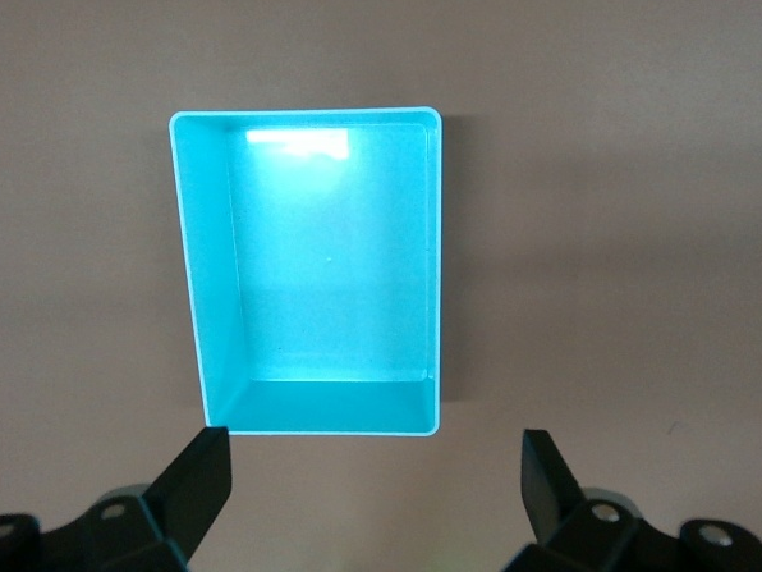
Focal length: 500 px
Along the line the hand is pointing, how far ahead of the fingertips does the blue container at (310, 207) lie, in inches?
~15.8 inches

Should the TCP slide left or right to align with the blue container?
left

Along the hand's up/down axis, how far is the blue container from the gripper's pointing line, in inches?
3.8 inches up

